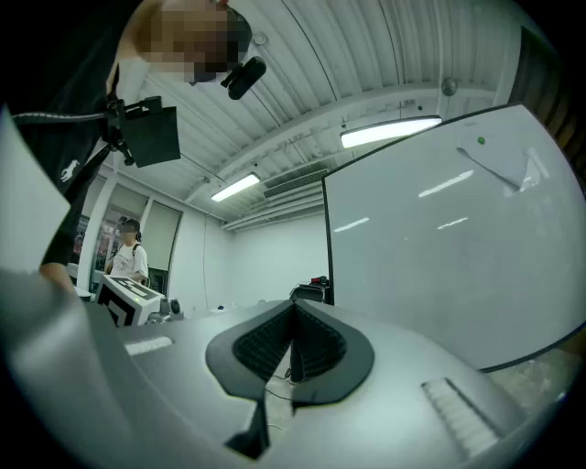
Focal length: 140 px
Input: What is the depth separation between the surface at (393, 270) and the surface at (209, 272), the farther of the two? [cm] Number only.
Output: 280
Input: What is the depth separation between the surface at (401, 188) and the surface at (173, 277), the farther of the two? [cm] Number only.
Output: 204
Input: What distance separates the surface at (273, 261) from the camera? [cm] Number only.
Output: 309
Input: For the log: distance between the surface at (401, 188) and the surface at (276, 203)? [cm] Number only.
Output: 247
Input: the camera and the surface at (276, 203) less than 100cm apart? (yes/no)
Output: No.
